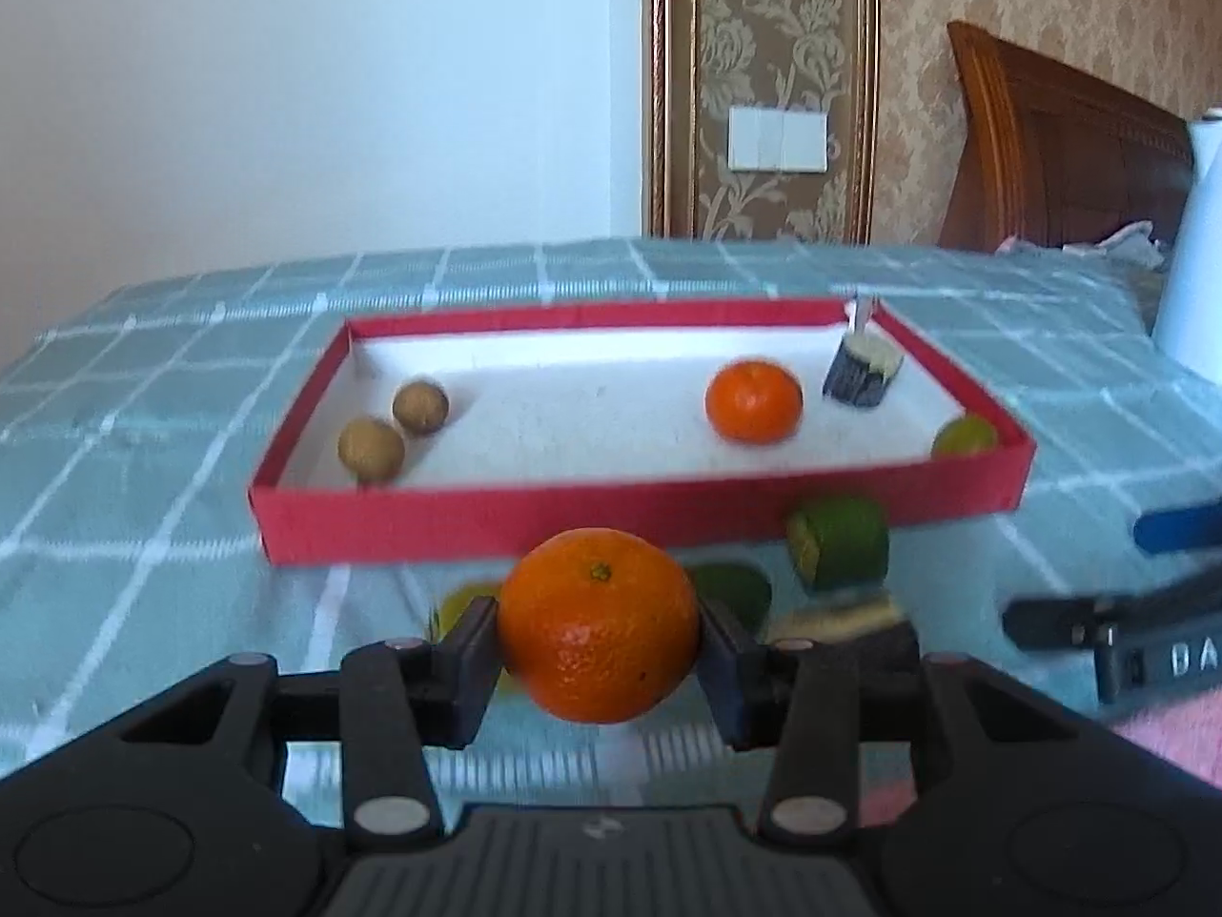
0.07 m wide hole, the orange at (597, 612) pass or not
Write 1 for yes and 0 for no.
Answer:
1
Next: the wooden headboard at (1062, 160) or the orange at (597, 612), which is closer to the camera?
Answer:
Pretty sure it's the orange.
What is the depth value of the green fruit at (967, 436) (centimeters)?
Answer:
28.0 cm, roughly.
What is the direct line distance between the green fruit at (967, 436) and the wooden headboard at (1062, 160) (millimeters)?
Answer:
roughly 1267 mm
